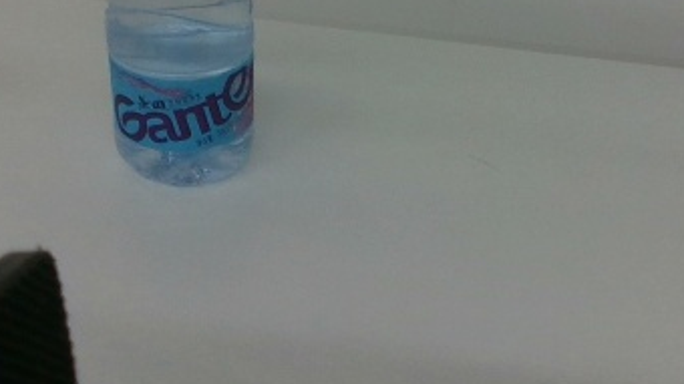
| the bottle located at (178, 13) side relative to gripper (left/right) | left |
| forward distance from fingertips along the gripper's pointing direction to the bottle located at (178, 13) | 27.1 cm |
